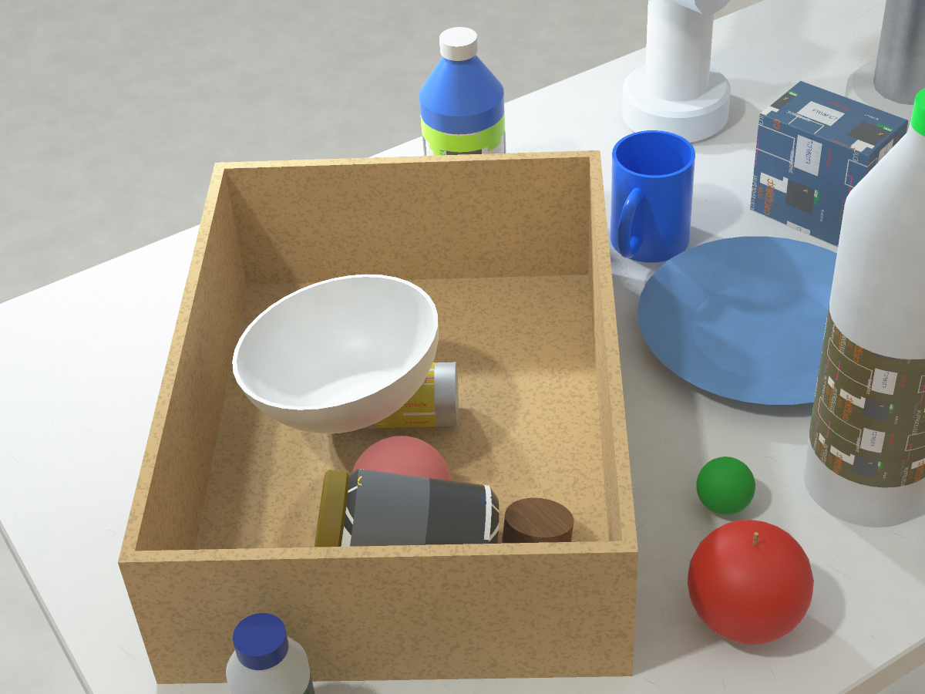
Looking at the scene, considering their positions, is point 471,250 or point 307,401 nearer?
point 307,401

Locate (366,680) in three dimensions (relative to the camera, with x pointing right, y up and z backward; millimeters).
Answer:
(-60, -210, -922)

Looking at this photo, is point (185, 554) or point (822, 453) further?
point (822, 453)

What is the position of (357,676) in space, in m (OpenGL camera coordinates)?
(-0.066, -0.207, -0.919)

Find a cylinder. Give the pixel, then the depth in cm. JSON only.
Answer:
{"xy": [537, 522], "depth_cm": 96.0}

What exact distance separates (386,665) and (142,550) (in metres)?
0.170

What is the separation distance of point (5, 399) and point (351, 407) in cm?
33.3

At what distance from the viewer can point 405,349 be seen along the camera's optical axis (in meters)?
1.049

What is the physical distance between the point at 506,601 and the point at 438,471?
133 mm

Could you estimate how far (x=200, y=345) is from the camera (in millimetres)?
1037

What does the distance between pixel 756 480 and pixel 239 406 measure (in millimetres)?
387

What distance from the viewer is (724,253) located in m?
1.195

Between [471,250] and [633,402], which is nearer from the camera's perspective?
[633,402]

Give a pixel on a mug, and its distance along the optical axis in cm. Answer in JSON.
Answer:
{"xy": [649, 200], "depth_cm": 117.2}

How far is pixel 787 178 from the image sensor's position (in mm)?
1213

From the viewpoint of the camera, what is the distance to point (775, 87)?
1401mm

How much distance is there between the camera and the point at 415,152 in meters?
1.351

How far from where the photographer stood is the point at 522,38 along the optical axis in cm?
290.9

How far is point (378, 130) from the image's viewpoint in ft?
8.827
